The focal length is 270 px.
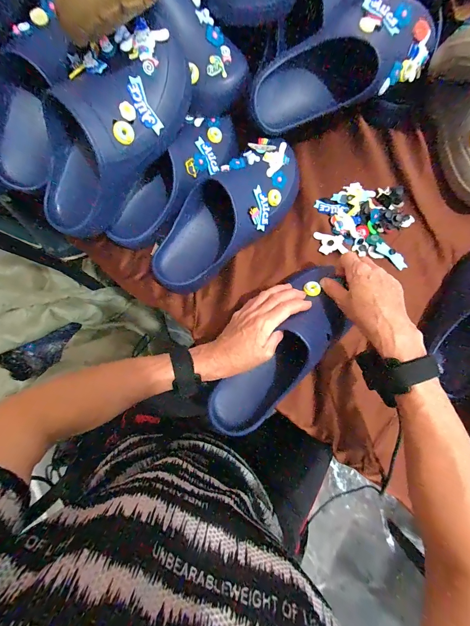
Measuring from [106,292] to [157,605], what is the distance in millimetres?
859

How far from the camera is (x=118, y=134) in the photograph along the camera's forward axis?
329mm

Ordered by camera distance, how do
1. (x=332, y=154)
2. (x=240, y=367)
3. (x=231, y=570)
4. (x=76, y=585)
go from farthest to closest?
1. (x=332, y=154)
2. (x=240, y=367)
3. (x=231, y=570)
4. (x=76, y=585)

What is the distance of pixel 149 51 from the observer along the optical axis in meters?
0.326

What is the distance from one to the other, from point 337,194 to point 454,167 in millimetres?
190

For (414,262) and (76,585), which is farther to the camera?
(414,262)

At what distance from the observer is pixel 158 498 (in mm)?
232

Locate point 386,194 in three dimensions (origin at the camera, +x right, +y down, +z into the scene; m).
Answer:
(0.263, -0.206, 0.466)

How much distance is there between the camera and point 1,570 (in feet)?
0.544

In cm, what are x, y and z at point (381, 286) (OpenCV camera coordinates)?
(17.2, -3.1, 31.6)

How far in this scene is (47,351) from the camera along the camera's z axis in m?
0.893

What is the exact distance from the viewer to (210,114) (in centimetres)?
44.3

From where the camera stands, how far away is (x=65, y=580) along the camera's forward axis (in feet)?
0.532

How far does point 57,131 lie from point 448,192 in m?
0.625

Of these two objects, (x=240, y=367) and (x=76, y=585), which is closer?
(x=76, y=585)

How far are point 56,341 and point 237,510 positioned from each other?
34.02 inches

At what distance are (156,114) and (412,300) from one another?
465 millimetres

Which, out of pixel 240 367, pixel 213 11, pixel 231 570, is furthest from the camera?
pixel 213 11

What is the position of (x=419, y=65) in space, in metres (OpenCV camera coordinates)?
(0.277, -0.374, 0.403)

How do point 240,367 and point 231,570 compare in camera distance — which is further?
point 240,367

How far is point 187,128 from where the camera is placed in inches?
16.80

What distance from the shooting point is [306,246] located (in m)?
0.462

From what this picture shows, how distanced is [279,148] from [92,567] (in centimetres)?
52.6
